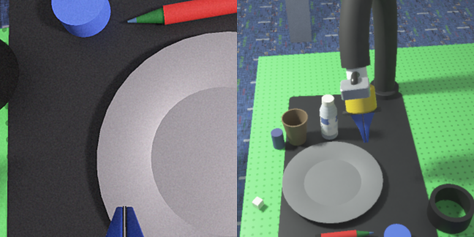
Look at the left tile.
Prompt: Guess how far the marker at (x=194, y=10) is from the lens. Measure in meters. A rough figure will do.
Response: 0.26 m from the camera.

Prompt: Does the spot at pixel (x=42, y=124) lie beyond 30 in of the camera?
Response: Nope

